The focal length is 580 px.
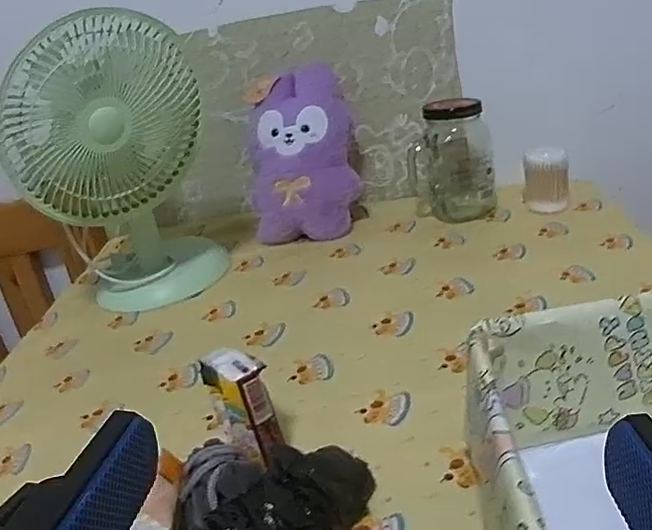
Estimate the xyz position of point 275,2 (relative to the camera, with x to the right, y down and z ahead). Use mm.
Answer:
(-71, -343, 699)

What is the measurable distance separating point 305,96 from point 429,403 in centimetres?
44.8

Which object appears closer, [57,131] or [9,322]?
[57,131]

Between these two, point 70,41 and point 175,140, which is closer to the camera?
point 70,41

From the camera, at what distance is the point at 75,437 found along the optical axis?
1.370 ft

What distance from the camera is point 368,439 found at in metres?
0.363

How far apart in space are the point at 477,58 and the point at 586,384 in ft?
1.780

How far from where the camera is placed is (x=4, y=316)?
0.923 meters

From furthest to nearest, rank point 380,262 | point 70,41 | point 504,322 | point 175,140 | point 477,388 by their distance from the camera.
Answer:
point 380,262, point 175,140, point 70,41, point 504,322, point 477,388

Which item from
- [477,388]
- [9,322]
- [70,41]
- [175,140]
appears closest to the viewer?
[477,388]

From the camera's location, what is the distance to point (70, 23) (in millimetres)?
465

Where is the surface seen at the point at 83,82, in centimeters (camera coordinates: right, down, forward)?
(-23.1, -16.9, 48.8)

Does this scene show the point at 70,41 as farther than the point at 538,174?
No

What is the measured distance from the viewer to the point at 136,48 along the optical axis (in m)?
0.502

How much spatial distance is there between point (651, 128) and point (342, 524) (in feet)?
2.326

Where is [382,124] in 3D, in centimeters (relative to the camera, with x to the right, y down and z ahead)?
(7.5, -18.8, 75.4)

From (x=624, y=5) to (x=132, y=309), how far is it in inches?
29.03

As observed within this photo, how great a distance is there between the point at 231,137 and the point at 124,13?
307mm

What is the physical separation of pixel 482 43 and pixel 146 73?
17.02 inches

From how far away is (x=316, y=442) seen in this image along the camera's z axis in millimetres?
371

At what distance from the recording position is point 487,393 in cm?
23.1

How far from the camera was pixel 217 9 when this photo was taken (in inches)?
27.89

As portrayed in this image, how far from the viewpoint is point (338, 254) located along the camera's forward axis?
65.7 cm
